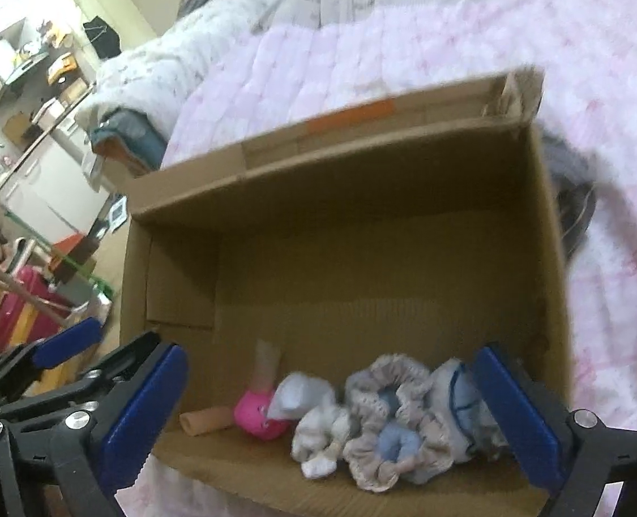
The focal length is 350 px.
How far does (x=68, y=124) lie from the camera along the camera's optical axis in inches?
82.45

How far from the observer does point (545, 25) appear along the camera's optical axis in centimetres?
40.4

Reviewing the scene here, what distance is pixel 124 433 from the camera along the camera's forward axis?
0.067 metres

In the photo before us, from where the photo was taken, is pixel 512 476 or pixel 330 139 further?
pixel 330 139

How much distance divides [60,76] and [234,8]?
2.396 meters

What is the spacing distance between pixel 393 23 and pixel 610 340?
2.261 ft

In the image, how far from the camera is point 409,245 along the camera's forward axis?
24.3 centimetres

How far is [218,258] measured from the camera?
33.1 centimetres

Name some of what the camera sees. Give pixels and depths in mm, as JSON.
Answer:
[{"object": "white sock-like cloth", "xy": [316, 427], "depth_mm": 190}]

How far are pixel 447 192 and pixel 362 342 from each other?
0.397ft

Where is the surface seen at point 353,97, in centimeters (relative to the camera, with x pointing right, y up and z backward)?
(5.4, 26.1, -51.9)

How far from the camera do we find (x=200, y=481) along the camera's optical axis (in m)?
0.170

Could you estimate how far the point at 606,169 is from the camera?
21.7cm

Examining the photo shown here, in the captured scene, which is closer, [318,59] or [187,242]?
[187,242]

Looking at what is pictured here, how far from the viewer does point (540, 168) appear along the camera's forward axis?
120 millimetres

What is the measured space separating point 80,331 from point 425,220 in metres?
0.255

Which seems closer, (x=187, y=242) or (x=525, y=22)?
(x=187, y=242)

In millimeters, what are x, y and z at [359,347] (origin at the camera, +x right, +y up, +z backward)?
(30, -65, -246)
